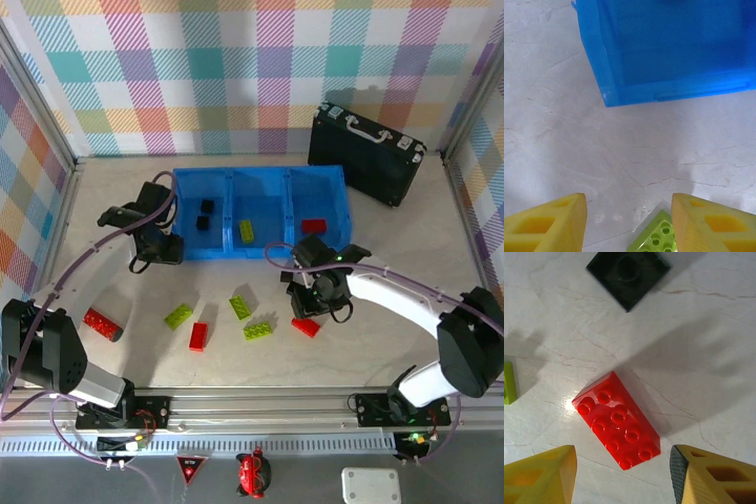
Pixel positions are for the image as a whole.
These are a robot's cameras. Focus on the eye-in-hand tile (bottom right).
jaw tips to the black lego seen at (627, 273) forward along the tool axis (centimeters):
5
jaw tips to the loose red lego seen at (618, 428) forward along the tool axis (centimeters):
4
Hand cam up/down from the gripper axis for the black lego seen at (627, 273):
up
